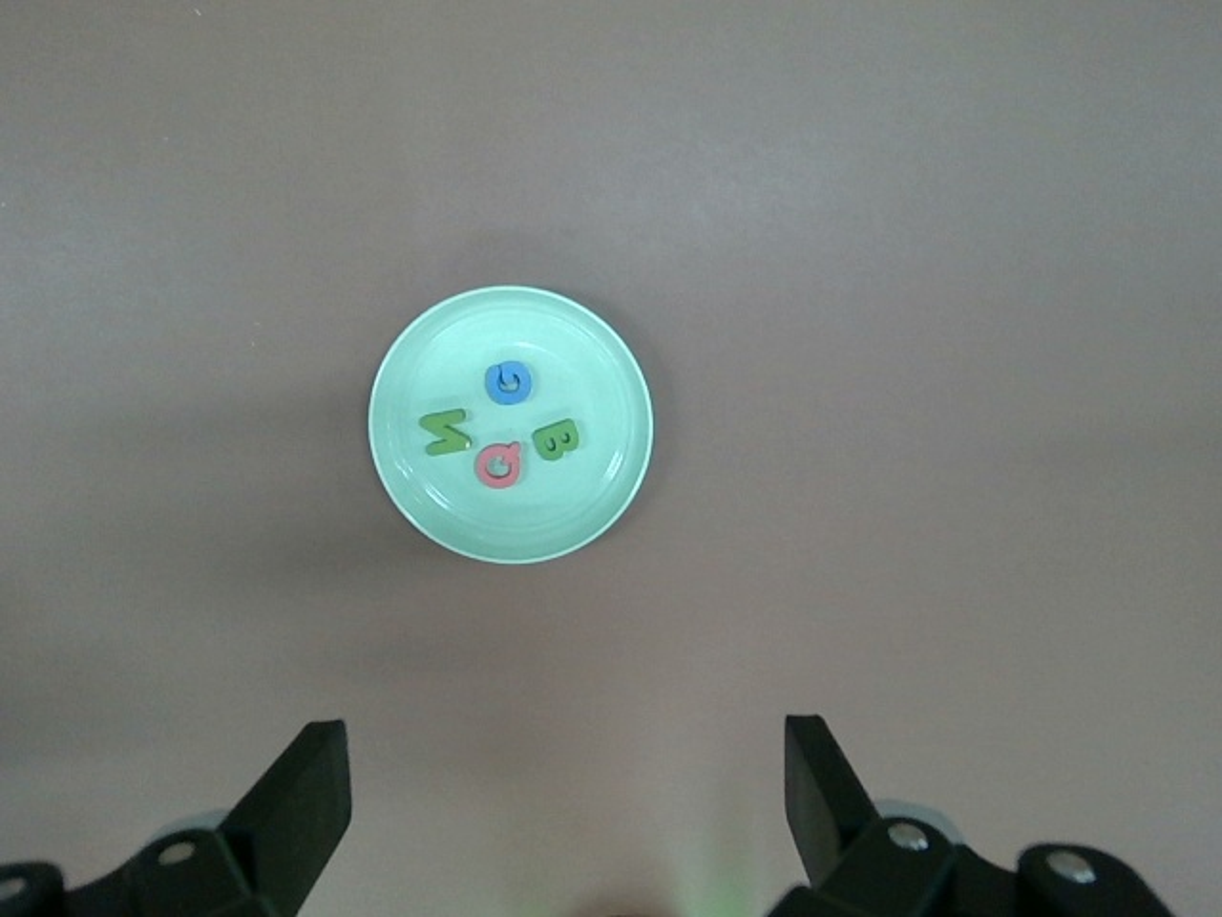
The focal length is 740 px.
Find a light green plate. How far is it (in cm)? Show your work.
Pixel: (510, 415)
Opposite edges: (369, 425), (652, 425)
Size in pixels = 652 - 369 = 283 px
Physical size ≈ 19.9 cm
Distance from the camera = focal length · physical size / size in pixels = 740 · 19.9 / 283 = 52.0 cm
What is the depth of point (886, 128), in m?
0.51
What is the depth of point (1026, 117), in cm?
51.0
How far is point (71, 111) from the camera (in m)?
0.48
